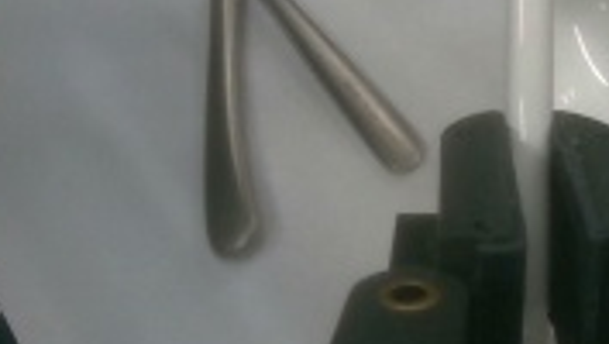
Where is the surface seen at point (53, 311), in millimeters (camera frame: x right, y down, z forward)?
(-73, 41, 246)

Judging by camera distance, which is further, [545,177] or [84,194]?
[84,194]

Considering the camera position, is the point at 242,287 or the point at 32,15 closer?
the point at 242,287

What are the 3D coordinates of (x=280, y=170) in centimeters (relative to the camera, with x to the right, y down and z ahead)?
(-0.6, -0.1, 23.9)

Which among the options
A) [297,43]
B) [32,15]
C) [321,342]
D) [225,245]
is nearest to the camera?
[321,342]

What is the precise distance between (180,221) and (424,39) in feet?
0.314

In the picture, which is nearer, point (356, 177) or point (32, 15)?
point (356, 177)

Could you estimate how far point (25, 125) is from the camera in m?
0.287

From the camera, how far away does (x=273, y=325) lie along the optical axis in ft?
0.710

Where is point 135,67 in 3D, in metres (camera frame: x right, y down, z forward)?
(-0.058, -0.038, 0.281)

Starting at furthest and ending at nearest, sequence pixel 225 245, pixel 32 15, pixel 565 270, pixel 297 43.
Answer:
pixel 32 15, pixel 297 43, pixel 225 245, pixel 565 270

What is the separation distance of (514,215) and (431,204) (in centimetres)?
14.3

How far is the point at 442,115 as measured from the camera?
227 millimetres

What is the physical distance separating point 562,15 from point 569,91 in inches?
0.95

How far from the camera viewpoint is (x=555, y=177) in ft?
0.260

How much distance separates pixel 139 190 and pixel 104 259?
0.077ft

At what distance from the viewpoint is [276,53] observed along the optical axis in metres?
0.261

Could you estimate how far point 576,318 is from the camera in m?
0.072

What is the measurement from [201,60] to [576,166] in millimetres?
210

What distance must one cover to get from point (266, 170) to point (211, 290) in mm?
40

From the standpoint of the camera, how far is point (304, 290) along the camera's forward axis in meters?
0.218

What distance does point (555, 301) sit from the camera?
8.0 cm

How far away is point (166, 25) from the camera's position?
0.285 metres
